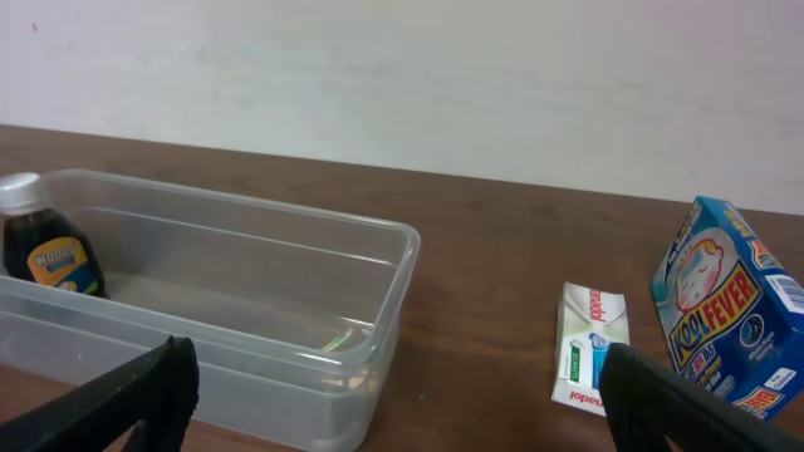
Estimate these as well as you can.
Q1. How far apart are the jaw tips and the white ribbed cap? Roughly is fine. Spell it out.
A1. Three hundred twenty-four millimetres

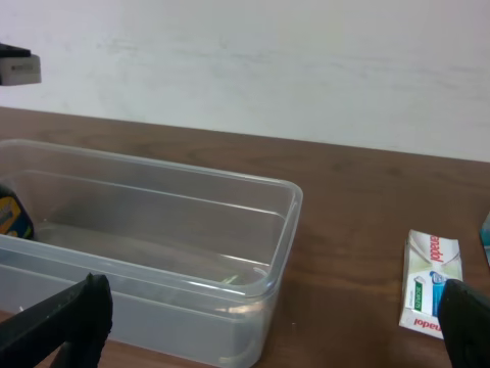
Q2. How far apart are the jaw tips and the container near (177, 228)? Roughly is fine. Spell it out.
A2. Two hundred seventy-four millimetres

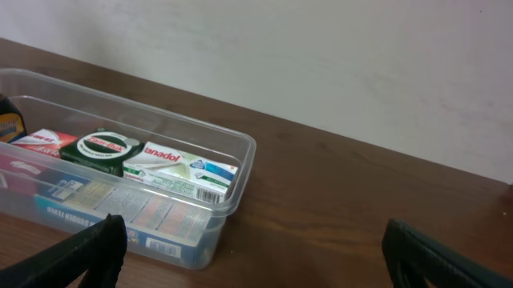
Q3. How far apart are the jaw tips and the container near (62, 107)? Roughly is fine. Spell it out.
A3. Three hundred forty-five millimetres

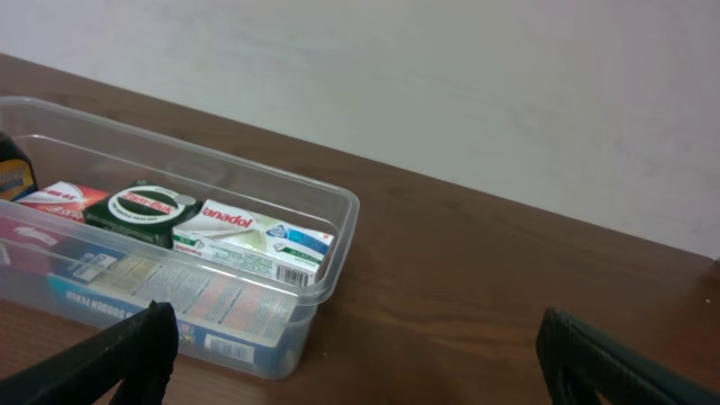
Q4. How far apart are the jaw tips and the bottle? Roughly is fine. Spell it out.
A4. Three hundred forty-three millimetres

